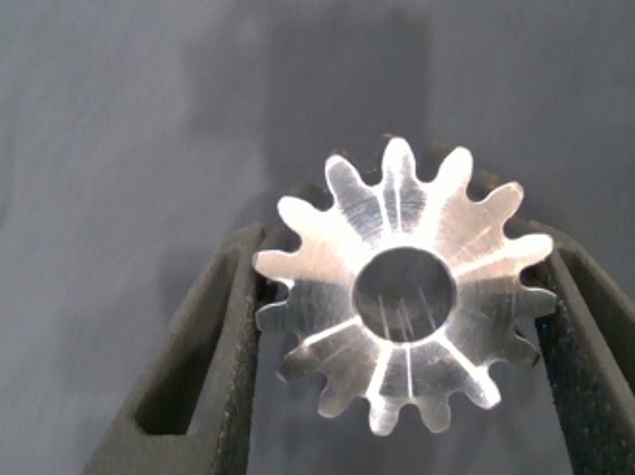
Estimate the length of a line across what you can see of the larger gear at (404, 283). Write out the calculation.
True size ≈ 4.4 cm
Endpoints: (395, 137), (413, 405)
Apparent size = sqrt((413 - 395)^2 + (405 - 137)^2) = 269 px
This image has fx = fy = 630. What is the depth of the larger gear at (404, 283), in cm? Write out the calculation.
Distance = focal length * true size / apparent size = 630 * 4.4 / 269 = 10.3 cm
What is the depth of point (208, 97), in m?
0.160
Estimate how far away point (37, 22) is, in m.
0.153
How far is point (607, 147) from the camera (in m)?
0.166
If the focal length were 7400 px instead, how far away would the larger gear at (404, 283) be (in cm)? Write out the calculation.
Distance = focal length * true size / apparent size = 7400 * 4.4 / 269 = 121.0 cm
